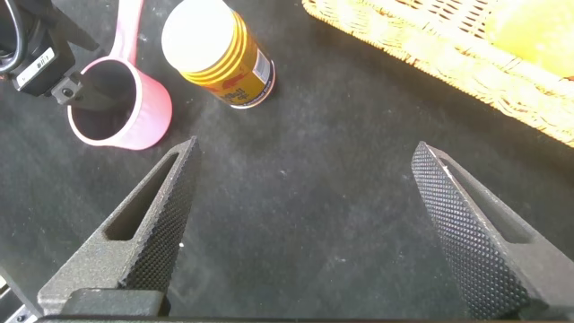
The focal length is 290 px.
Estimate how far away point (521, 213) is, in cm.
21.9
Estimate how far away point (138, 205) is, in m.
0.092
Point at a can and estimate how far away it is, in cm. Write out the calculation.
Pixel: (213, 53)
Opposite edges: (191, 82), (247, 26)
Size in pixels = √((247 - 191)² + (82 - 26)²) = 79 px
Physical size ≈ 6.0 cm
Depth = focal length × physical size / size in pixels = 290 × 6.0 / 79 = 22.0 cm
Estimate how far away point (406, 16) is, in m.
0.191
